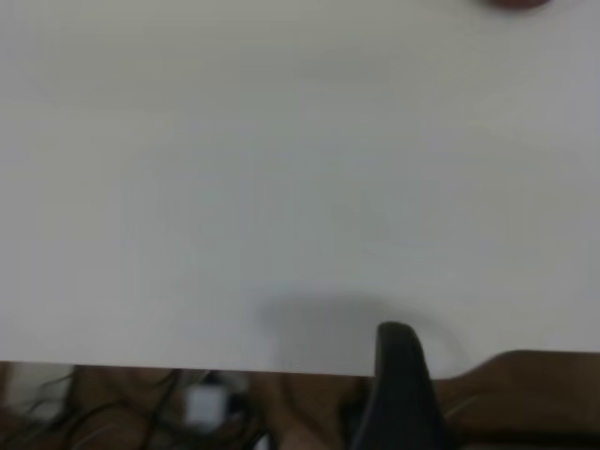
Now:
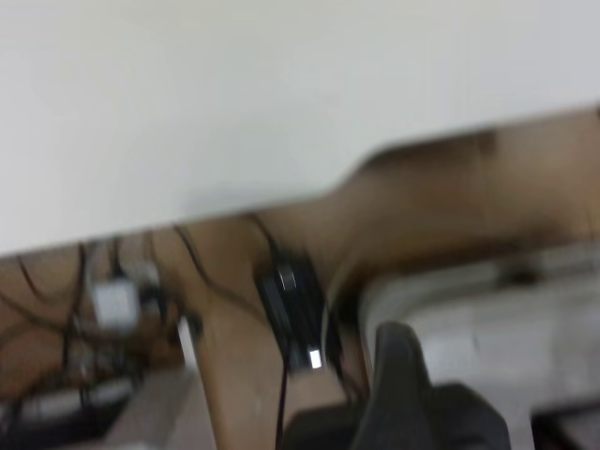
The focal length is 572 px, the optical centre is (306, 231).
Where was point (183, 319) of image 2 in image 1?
[263, 435]
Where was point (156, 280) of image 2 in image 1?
[245, 389]
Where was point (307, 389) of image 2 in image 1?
out of view
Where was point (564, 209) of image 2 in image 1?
out of view
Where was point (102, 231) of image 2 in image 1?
[247, 366]
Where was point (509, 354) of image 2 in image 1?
out of view
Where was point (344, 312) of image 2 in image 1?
out of view
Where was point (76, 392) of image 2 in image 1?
out of view
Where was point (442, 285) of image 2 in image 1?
out of view
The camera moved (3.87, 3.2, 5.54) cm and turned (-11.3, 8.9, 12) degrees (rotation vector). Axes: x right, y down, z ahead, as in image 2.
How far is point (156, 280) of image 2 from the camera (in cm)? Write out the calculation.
Same point in image 1: (245, 389)
Lens distortion: small
With the camera's turn undone = (245, 389) rotated by (11.3, -8.9, -12) degrees = (180, 294)
Parallax in x = 180 − 156 = 24 px
Pixels from centre = 180 − 306 = -126 px
Depth = (focal length × move right − pixels from centre × move ahead) ÷ parallax = (572 × 3.87 − (-126) × 5.54) ÷ 24 = (2213.64 − (-698.04)) ÷ 24 = 2911.68 ÷ 24 = 121.3 cm
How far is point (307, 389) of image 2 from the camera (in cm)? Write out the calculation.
Same point in image 1: out of view, so can't triangulate
Depth ≈ 126.1 cm
